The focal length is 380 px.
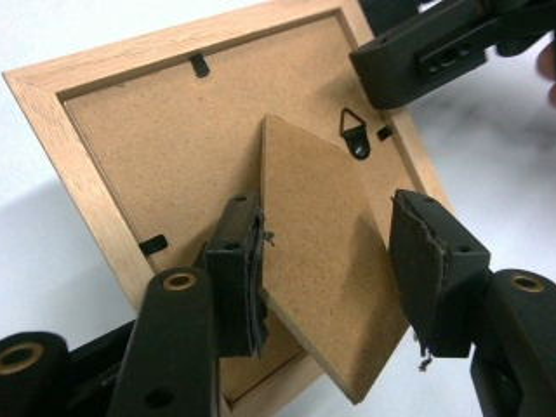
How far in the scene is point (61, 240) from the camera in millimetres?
166

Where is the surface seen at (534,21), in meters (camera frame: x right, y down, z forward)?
(0.084, -0.061, 0.118)

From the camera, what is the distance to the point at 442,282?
0.228ft

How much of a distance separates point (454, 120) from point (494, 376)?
0.632 feet

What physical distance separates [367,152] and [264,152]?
0.05 metres

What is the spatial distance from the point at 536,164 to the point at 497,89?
2.43 inches

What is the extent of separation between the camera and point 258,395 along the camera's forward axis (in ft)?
0.32

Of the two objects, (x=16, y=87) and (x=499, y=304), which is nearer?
(x=499, y=304)

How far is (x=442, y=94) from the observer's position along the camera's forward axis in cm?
23.5

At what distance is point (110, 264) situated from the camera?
92mm

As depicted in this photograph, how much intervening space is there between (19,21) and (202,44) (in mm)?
195

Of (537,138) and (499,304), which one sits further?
(537,138)

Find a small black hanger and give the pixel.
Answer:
(353, 132)

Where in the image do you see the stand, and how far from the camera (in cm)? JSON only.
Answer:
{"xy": [318, 261], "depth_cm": 8.3}

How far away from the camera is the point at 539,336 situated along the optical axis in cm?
5.3

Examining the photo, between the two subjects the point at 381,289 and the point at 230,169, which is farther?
the point at 230,169

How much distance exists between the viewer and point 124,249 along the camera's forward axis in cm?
9.3

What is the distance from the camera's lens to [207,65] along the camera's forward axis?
113mm

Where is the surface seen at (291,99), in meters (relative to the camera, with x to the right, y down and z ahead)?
(0.005, -0.037, 0.127)
